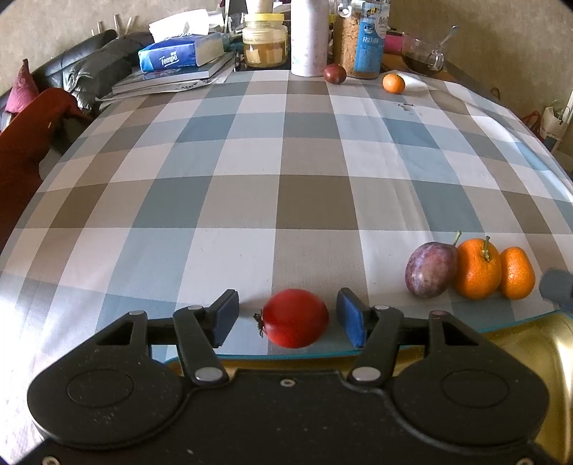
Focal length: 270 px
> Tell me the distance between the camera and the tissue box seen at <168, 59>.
About 40.6 cm.
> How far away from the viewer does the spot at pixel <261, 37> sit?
About 38.4 cm.
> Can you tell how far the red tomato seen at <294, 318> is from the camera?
About 12.9 cm.
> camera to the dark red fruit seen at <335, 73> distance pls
About 35.9 cm.
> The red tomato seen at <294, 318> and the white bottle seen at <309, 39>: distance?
About 42.0 cm.
